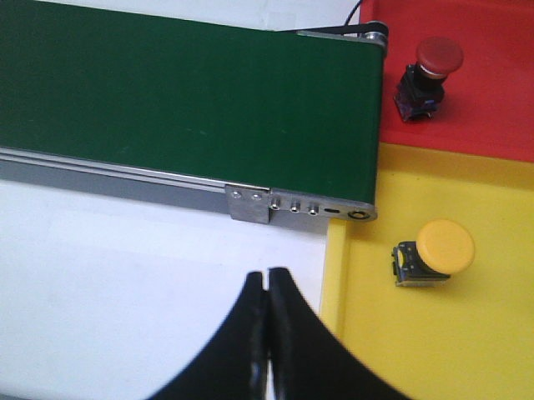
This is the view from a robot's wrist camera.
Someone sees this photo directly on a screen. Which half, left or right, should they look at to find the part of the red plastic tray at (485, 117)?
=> Right
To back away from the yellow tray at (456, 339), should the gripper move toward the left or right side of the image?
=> Left
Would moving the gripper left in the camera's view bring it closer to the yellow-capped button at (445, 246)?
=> No
